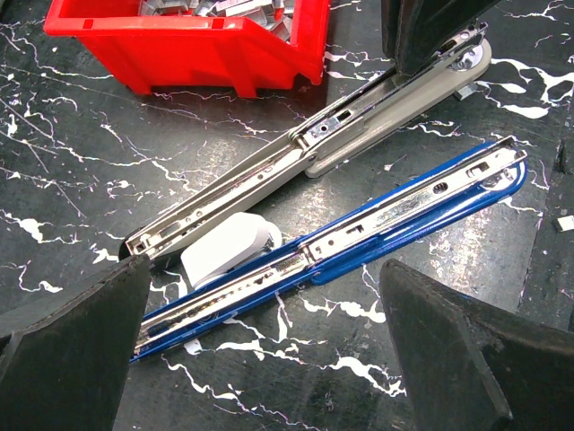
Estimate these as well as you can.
Q1. depth from camera for the red bin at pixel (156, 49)
A rough figure will do. Tell me briefly.
A1. Approximately 26 centimetres.

Q2. Tell me the sideways offset of the red bin relative to the end effector. A rough figure will do. Tell me briefly.
A2. My estimate is 7 centimetres left.

